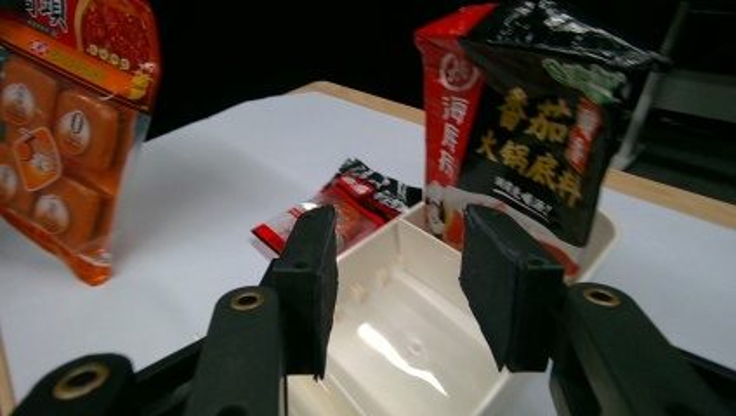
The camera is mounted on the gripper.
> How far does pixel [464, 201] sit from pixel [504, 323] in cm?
19.3 centimetres.
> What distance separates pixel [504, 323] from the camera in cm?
7.8 centimetres.
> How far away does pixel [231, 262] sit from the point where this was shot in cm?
35.9 centimetres.
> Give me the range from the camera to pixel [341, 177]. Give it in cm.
42.7 centimetres.
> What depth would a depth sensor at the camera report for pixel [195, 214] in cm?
42.4 centimetres.
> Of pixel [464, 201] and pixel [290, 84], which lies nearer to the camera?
Pixel [464, 201].
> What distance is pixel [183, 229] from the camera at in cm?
40.3 centimetres.
